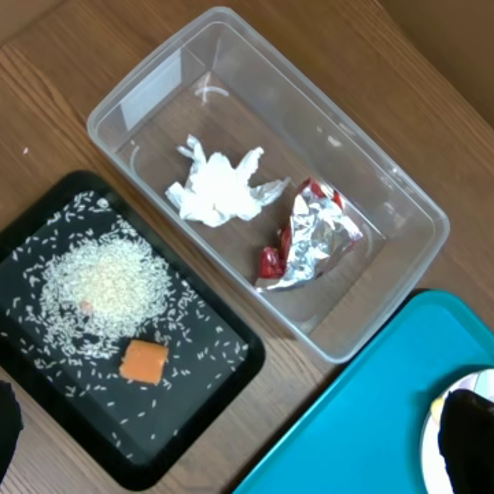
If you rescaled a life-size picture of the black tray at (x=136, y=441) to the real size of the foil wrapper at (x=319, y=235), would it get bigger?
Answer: No
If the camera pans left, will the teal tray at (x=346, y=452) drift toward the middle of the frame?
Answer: No
